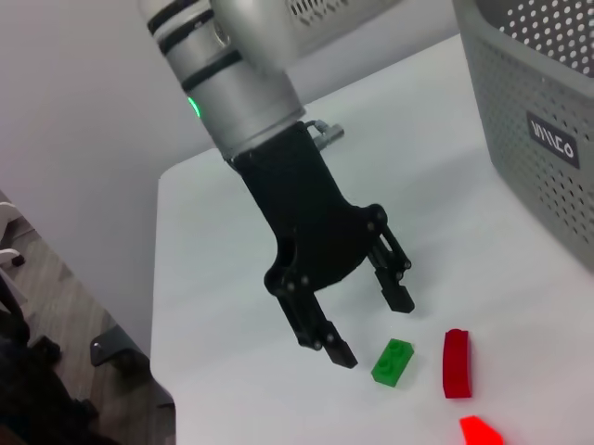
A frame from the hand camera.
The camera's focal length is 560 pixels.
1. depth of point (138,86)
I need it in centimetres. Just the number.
74.6
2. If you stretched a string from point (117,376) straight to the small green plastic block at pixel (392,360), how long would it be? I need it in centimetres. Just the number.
147.9
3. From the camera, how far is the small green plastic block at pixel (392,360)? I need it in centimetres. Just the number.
38.1
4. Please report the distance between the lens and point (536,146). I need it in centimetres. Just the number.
37.3
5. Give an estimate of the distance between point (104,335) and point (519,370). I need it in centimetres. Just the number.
154.3
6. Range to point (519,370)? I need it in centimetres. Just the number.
35.1
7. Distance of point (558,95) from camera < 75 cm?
yes
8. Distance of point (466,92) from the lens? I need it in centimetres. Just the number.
63.9
